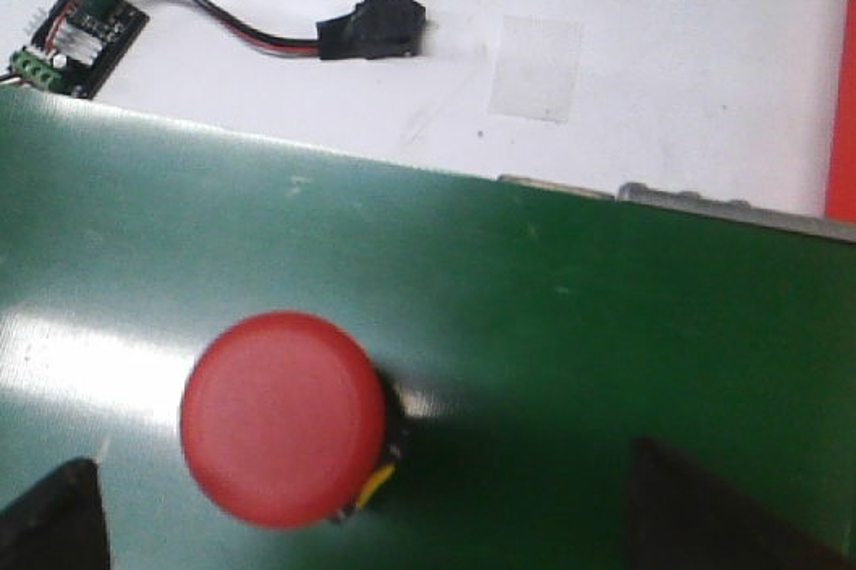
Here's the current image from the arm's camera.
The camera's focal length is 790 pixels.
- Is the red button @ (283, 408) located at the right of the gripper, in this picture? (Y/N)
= N.
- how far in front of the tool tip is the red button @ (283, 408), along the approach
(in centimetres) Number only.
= 1.7
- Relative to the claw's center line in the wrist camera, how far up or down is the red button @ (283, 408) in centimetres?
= 0.8 up
